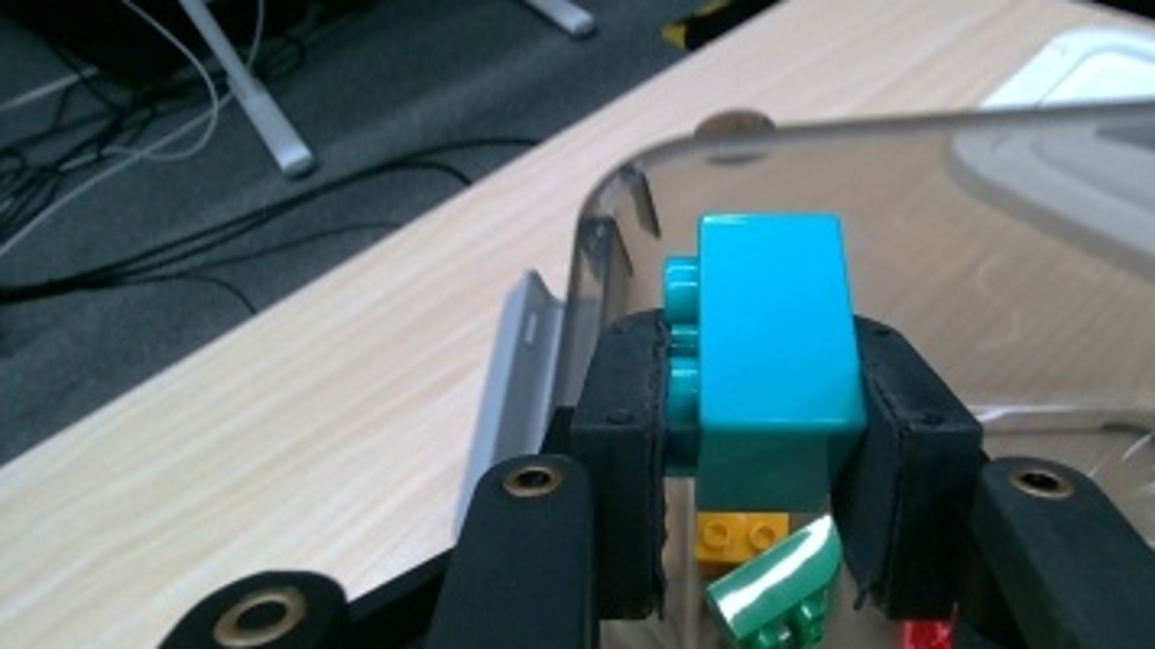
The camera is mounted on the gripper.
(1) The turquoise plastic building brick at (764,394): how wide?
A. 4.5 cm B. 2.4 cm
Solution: B
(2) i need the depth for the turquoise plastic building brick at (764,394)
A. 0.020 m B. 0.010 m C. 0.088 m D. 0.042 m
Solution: C
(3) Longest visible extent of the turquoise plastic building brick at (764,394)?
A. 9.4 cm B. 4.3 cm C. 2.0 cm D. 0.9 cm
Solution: B
